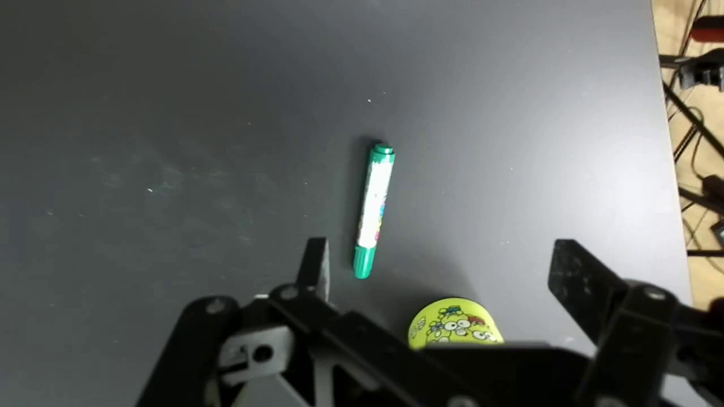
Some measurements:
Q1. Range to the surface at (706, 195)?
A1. 50.0 inches

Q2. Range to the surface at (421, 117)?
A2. 13.0 inches

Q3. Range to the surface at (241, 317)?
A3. 4.4 inches

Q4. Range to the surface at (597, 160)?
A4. 13.6 inches

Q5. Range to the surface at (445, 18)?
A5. 12.0 inches

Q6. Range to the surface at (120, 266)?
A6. 14.7 inches

